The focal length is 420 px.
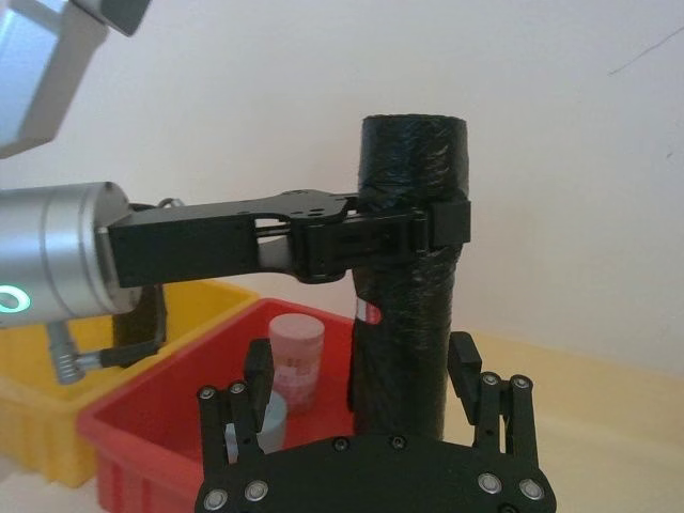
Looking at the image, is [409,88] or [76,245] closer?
[76,245]

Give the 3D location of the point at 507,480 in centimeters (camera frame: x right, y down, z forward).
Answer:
(4.3, 5.8, 10.8)

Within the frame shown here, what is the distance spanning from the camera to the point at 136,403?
29.5 centimetres

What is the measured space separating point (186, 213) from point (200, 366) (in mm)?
224

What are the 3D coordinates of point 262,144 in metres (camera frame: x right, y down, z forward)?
(-0.091, -0.132, 0.497)

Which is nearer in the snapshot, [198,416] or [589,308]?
[198,416]

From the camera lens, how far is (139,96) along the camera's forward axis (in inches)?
21.20

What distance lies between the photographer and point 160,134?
550 mm

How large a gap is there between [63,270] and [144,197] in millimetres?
496

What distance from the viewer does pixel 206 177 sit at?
55.0 centimetres

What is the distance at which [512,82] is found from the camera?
0.400 meters

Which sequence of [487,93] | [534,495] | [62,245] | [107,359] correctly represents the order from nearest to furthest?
[534,495] < [62,245] < [107,359] < [487,93]

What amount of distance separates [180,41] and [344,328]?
377 mm

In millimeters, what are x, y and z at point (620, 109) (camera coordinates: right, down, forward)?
(258, -135, 383)

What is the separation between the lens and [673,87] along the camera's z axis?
0.367 m

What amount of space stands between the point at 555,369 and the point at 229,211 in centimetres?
38.8

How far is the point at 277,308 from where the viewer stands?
45.6 centimetres

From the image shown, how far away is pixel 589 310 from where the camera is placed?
0.437 m

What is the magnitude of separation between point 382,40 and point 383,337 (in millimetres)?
341

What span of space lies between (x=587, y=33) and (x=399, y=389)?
1.223ft

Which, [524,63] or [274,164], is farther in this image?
[274,164]

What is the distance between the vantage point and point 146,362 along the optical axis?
12.52 inches

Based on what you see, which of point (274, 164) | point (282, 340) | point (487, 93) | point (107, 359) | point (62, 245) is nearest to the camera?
point (62, 245)
